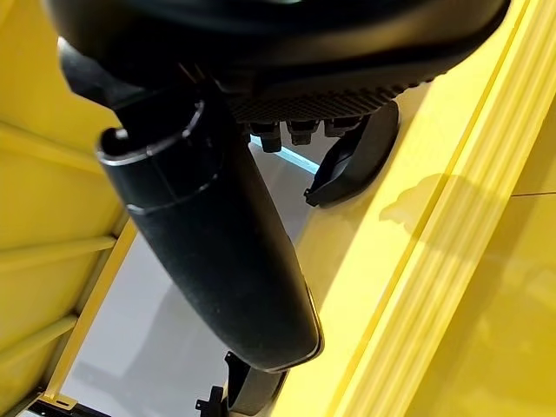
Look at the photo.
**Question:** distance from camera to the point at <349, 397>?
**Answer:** around 18 cm

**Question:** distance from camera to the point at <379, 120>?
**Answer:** around 34 cm

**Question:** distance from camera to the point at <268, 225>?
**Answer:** around 7 cm

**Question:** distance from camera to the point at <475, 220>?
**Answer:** around 19 cm

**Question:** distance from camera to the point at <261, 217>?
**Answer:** around 6 cm

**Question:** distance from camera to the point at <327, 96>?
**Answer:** around 7 cm

